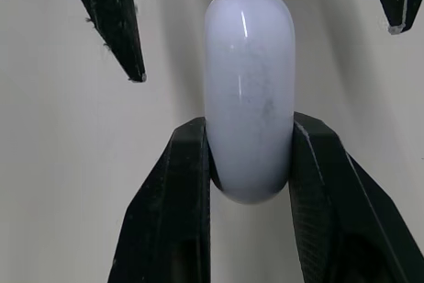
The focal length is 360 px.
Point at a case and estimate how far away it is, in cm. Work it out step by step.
Pixel: (248, 90)
Endpoints: (204, 94), (294, 94)
Apparent size = 294 - 204 = 90 px
Real size ~ 2.0 cm
Distance = focal length * real size / apparent size = 360 * 2.0 / 90 = 8.0 cm
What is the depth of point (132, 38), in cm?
8.8
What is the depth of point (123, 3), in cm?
8.6
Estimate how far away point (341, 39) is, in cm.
19.0
